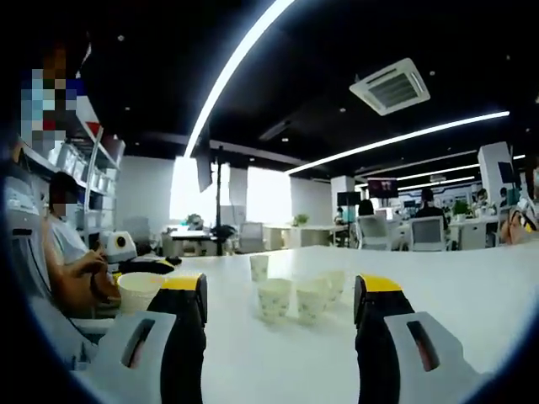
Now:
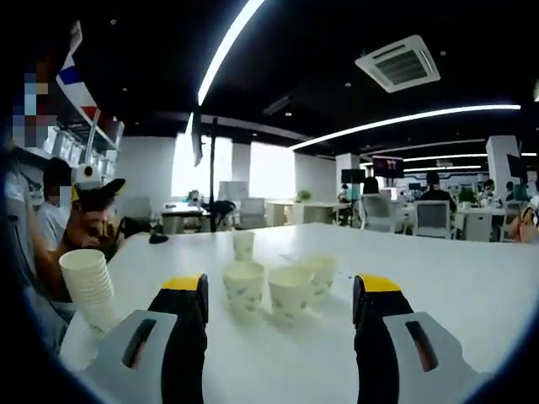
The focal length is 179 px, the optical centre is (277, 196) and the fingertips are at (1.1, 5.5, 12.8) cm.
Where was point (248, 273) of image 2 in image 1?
[266, 288]
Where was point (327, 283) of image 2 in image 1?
[328, 299]
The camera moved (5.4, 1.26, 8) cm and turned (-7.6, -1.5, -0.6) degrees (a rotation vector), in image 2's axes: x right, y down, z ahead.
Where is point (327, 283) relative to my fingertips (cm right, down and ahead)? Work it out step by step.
Match in image 1: (328, 299)
Lens distortion: too large to triangulate
Depth by eye ≈ 27.5 cm
Right of the camera ≈ 8.6 cm
Down from the camera ≈ 15.0 cm
Offset = (right, down, depth) - fingertips = (8.6, 15.0, 27.5) - (1.1, 5.5, 12.8) = (7.5, 9.5, 14.7) cm
Between the fingers? no
